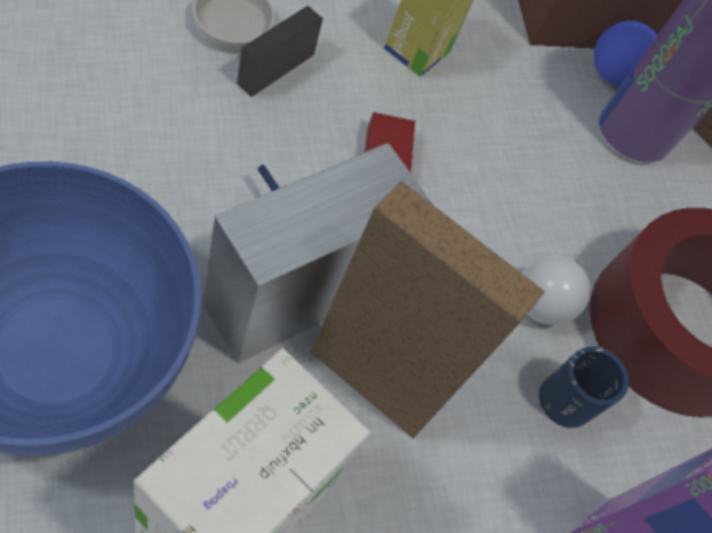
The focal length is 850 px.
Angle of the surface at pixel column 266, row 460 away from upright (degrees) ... 90
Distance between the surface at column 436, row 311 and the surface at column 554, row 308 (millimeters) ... 141
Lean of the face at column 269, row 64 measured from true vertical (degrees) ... 1
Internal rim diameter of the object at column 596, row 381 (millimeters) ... 28
